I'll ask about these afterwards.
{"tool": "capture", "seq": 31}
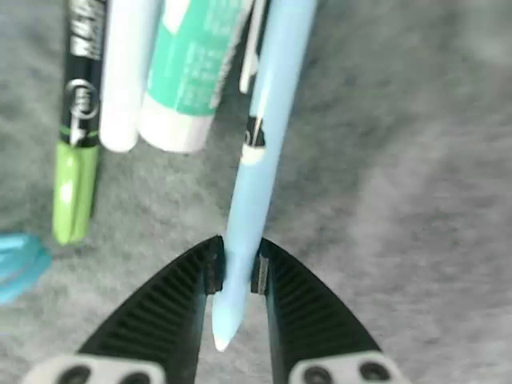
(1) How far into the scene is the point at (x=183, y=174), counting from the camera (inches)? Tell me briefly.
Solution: 5.0 inches.
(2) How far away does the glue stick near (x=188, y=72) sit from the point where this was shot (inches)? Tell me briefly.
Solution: Looks like 3.6 inches.
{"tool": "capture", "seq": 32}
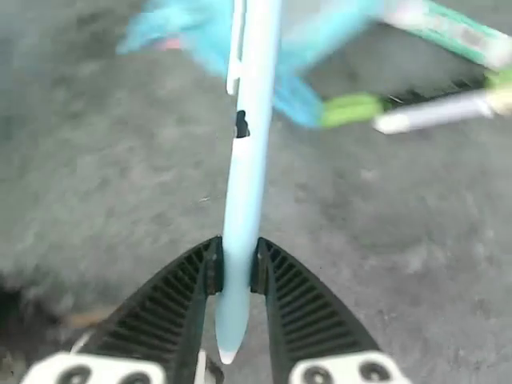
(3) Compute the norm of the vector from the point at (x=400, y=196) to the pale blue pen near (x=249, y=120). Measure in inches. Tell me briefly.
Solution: Approximately 6.4 inches.
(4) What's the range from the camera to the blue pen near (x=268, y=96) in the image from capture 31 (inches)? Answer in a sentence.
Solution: I'd say 3.7 inches.
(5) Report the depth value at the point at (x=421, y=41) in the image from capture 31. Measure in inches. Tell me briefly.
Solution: 4.0 inches, roughly.
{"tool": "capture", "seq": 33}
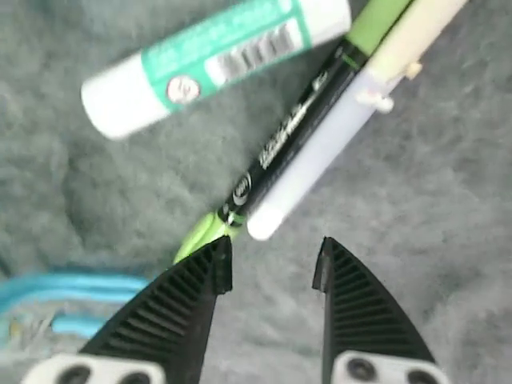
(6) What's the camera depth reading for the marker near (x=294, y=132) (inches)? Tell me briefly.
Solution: Close to 5.1 inches.
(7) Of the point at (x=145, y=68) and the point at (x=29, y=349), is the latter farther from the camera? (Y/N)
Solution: Y.
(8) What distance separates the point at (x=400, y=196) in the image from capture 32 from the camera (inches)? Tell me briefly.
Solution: Somewhere near 9.8 inches.
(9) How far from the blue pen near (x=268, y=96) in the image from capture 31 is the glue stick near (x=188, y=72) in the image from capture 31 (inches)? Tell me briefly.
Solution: Around 0.8 inches.
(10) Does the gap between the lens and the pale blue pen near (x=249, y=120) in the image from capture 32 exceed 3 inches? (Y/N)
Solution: Y.
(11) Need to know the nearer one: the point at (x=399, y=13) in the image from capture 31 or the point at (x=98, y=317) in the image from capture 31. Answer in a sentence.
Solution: That's the point at (x=399, y=13) in the image from capture 31.
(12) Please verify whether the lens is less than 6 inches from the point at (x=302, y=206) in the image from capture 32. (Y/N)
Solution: N.
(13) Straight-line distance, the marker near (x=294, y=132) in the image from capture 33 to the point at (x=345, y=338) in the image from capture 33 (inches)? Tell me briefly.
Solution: Around 2.8 inches.
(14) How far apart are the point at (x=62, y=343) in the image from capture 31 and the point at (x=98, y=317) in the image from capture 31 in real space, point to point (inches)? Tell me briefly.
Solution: Looks like 1.2 inches.
